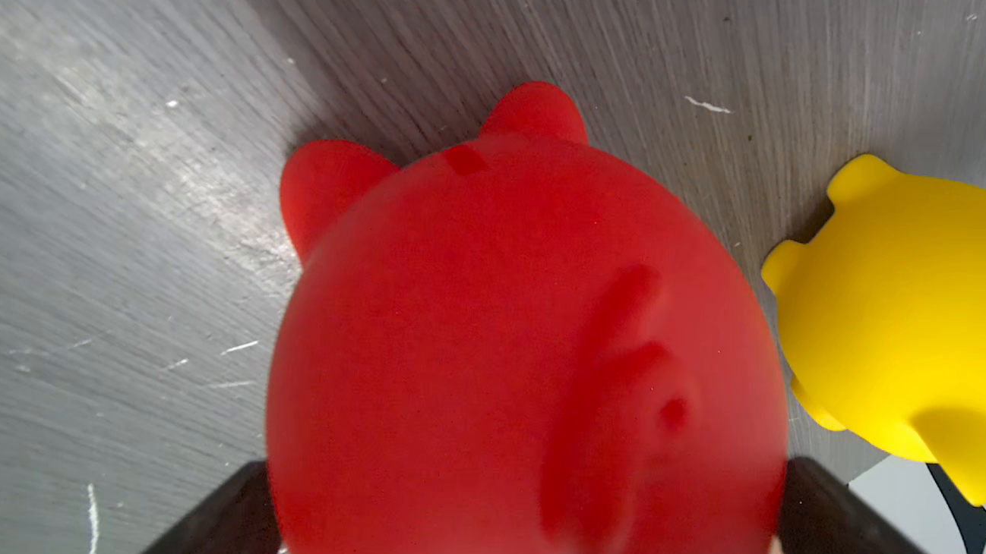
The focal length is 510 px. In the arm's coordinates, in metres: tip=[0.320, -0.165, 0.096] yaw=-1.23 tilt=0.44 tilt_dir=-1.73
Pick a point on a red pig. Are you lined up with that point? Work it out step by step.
Red pig: at (528, 422)
Spot straight below the gripper: (414, 211)
Offset right in the image ≈ -0.002 m
Offset up in the image ≈ 0.035 m, ignoring height (the point only appears below the landing spot because of the viewpoint)
Image right, in the arm's axes = (cos(yaw), sin(yaw)) = (cos(-1.23), sin(-1.23)) = (0.334, -0.942)
Image up, in the arm's axes = (-sin(yaw), cos(yaw)) = (0.942, 0.334)
Move = offset right · image right + offset up · image up = -0.002 · (0.334, -0.942) + 0.035 · (0.942, 0.334) = (0.032, 0.014) m
Goal = tip + move = (0.320, -0.165) + (0.032, 0.014) = (0.352, -0.151) m
Distance to move = √(0.032² + 0.014²) = 0.035 m
Lined up (within 0.02 m)? 0.035 ≥ 0.02, so no
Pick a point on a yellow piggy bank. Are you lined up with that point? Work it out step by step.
Yellow piggy bank: at (943, 302)
Spot straight below the gripper: (414, 211)
Offset right in the image ≈ 0.171 m
Offset up in the image ≈ -0.044 m
Image right, in the arm's axes = (cos(yaw), sin(yaw)) = (cos(-1.23), sin(-1.23)) = (0.334, -0.942)
Image up, in the arm's axes = (-sin(yaw), cos(yaw)) = (0.942, 0.334)
Move = offset right · image right + offset up · image up = 0.171 · (0.334, -0.942) + (-0.044) · (0.942, 0.334) = (0.016, -0.176) m
Goal = tip + move = (0.320, -0.165) + (0.016, -0.176) = (0.336, -0.341) m
Distance to move = √(0.016² + (-0.176)²) = 0.177 m
Lined up (within 0.02 m)? 0.177 ≥ 0.02, so no
